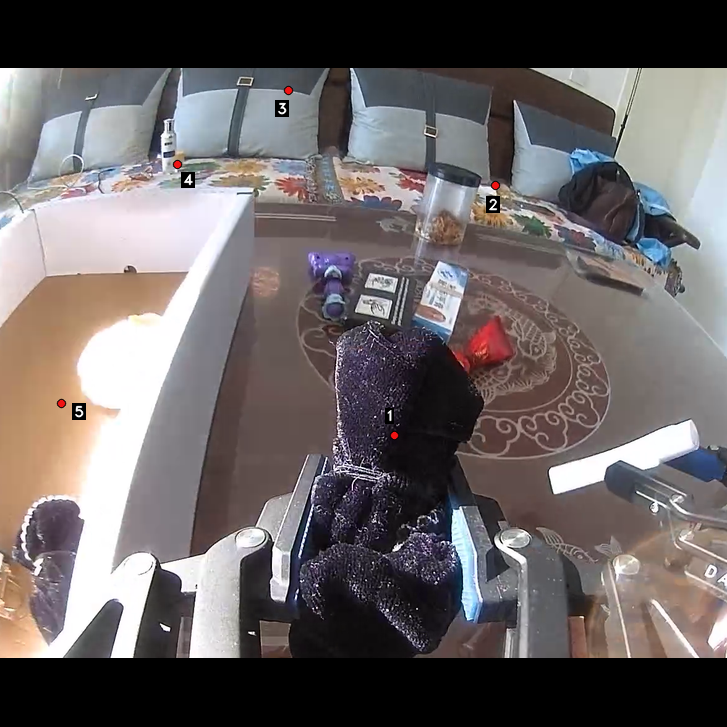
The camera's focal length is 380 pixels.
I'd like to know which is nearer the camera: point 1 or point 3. point 1
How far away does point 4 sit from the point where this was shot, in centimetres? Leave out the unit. 97.1
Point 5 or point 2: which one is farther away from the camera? point 2
